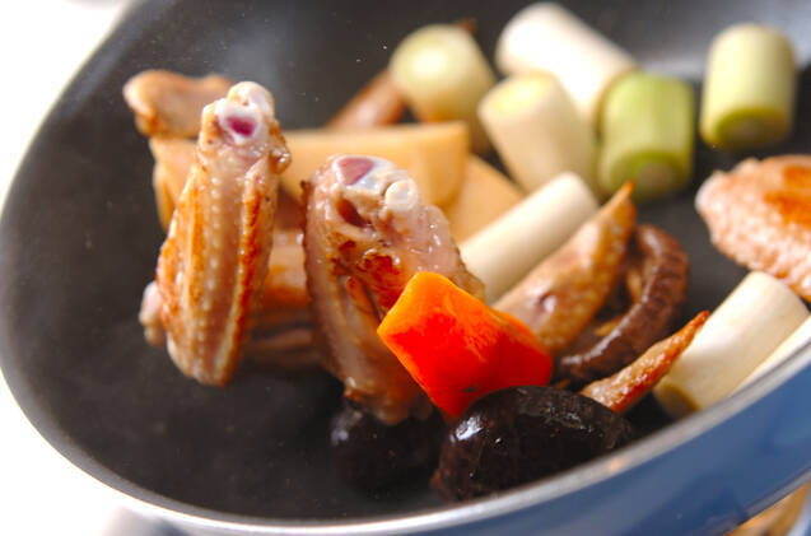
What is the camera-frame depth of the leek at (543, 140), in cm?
59.2
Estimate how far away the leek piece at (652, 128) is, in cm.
58.0
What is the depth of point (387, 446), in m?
0.541
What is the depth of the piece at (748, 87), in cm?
57.7
